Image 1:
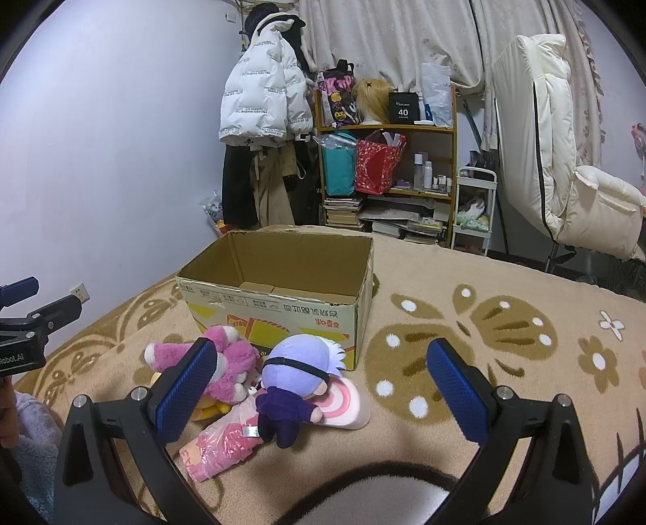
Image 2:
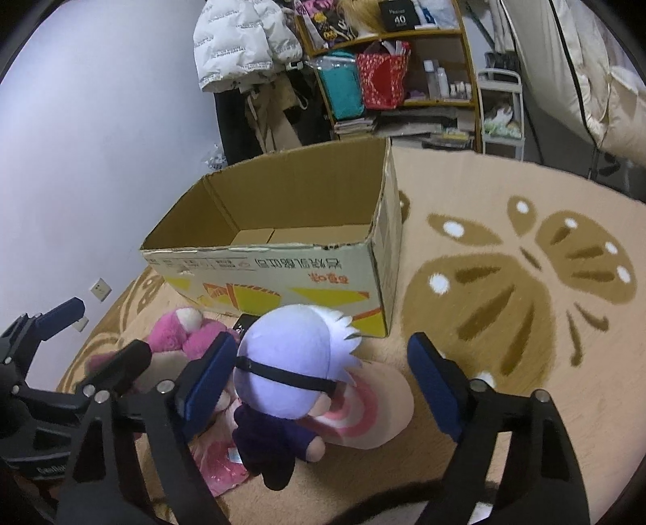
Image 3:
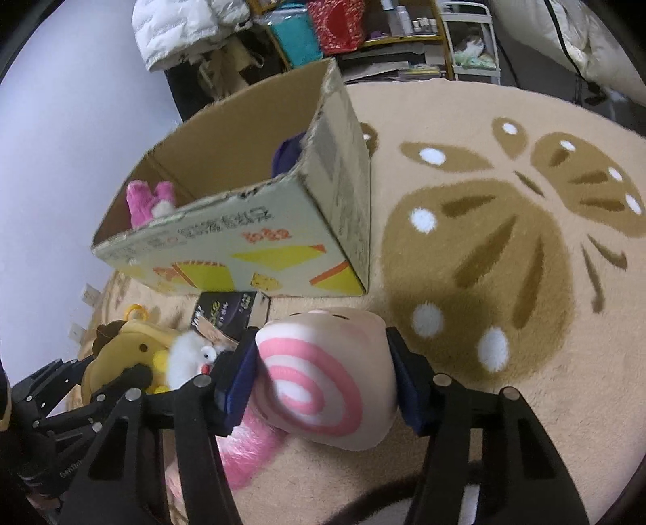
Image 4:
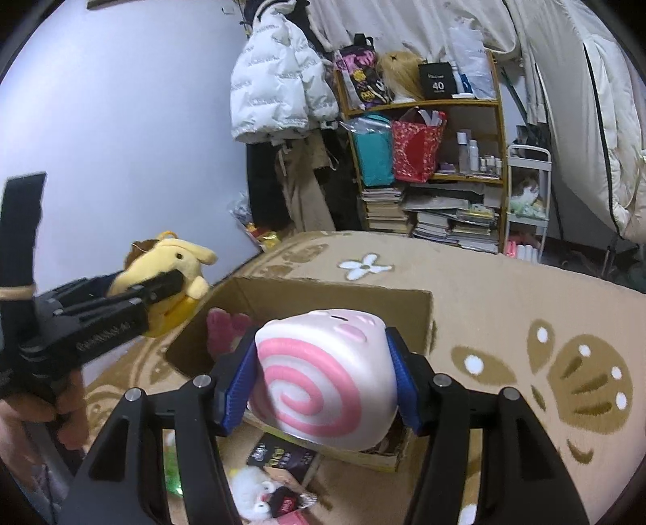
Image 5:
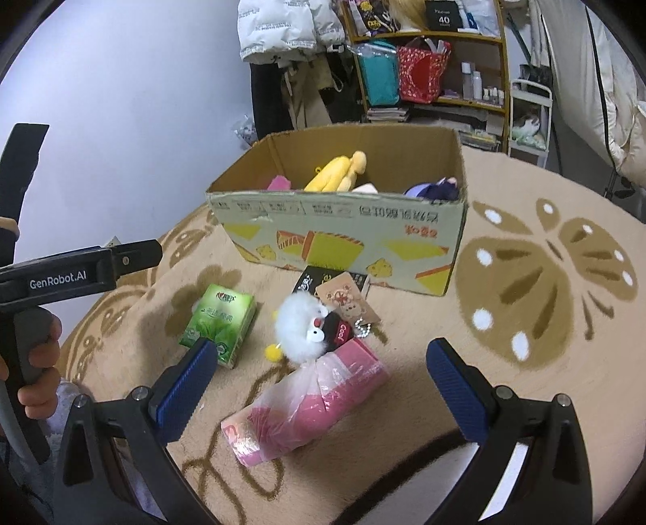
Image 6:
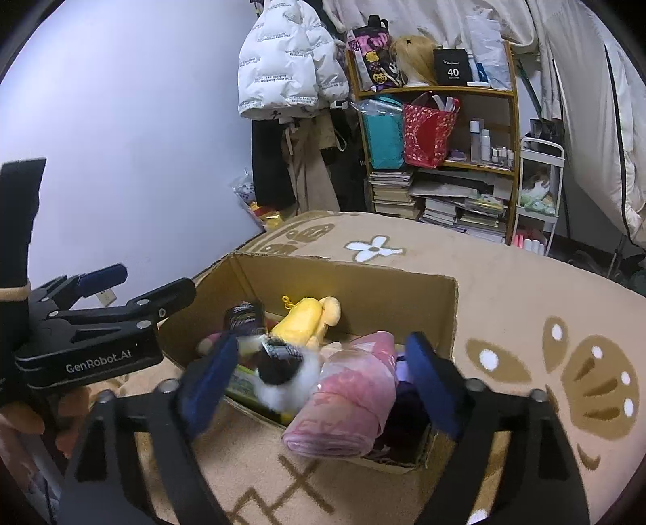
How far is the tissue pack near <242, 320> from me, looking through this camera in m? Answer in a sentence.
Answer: The tissue pack near <242, 320> lies at roughly 0.249 m from the camera.
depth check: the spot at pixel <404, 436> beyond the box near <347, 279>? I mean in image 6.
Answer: no
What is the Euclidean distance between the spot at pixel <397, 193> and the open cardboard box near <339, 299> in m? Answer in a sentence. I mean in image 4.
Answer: The Euclidean distance from the spot at pixel <397, 193> to the open cardboard box near <339, 299> measures 0.933 m.
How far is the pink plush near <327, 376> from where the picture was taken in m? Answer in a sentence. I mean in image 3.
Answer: From where the picture was taken, the pink plush near <327, 376> is about 0.083 m away.
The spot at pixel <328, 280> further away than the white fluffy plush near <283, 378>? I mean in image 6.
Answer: yes
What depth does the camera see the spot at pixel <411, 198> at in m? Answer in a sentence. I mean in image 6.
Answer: The distance from the camera to the spot at pixel <411, 198> is 1.058 m.
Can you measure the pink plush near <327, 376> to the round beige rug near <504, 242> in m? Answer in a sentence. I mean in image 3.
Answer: The vector from the pink plush near <327, 376> to the round beige rug near <504, 242> has a length of 0.153 m.
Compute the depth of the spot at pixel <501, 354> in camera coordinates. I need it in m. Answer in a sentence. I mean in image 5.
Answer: From where the picture was taken, the spot at pixel <501, 354> is about 0.163 m away.
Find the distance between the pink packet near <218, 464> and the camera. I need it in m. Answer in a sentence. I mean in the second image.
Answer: The distance from the camera to the pink packet near <218, 464> is 0.121 m.
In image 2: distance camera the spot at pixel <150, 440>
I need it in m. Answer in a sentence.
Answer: Relative to the camera, the spot at pixel <150, 440> sits at a depth of 0.044 m.
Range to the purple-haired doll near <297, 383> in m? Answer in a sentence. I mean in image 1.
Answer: From the lens, the purple-haired doll near <297, 383> is about 0.187 m away.
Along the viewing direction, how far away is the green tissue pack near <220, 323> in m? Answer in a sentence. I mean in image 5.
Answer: The depth at the green tissue pack near <220, 323> is 0.217 m.
